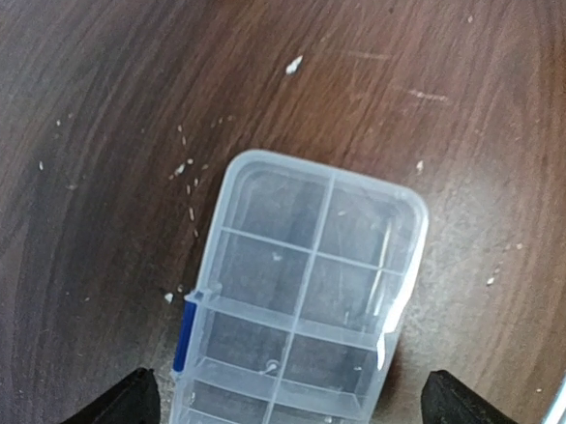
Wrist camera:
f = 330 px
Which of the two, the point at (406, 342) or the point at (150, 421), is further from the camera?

Looks like the point at (406, 342).

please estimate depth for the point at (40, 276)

Depth: 12.0 cm.

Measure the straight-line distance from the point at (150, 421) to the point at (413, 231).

Around 11.2 cm, point to point.

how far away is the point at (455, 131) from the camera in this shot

Its depth is about 11.8 cm.

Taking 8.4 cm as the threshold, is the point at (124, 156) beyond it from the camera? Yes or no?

yes

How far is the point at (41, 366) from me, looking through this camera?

It's 11.5 cm away.

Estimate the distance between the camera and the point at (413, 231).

Estimated at 11.4 cm.

